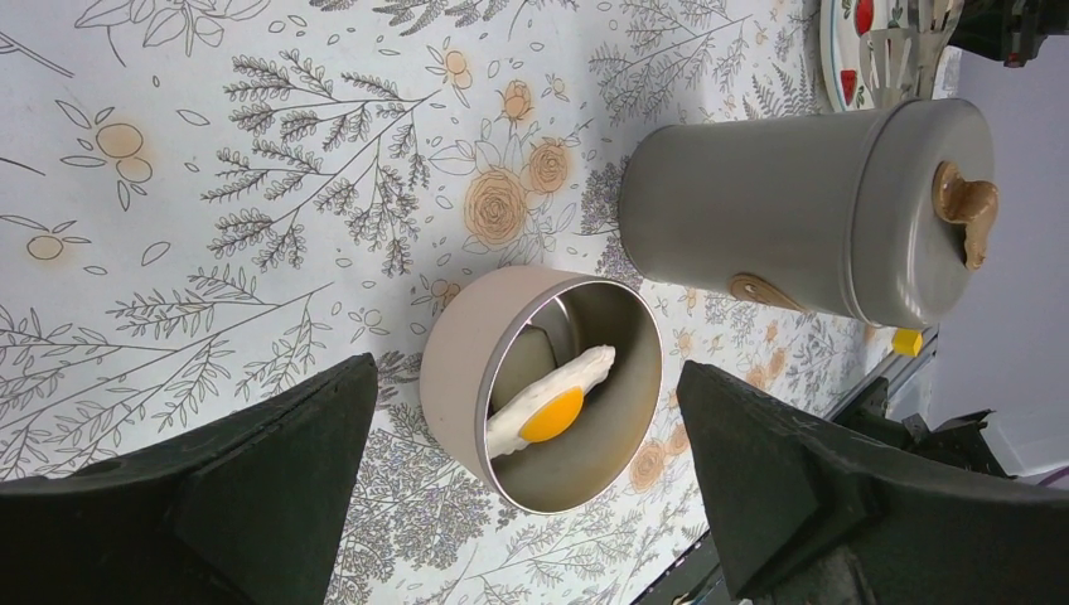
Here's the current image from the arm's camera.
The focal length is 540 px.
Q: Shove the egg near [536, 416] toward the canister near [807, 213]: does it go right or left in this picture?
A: right
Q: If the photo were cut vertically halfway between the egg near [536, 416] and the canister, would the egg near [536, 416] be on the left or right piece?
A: left
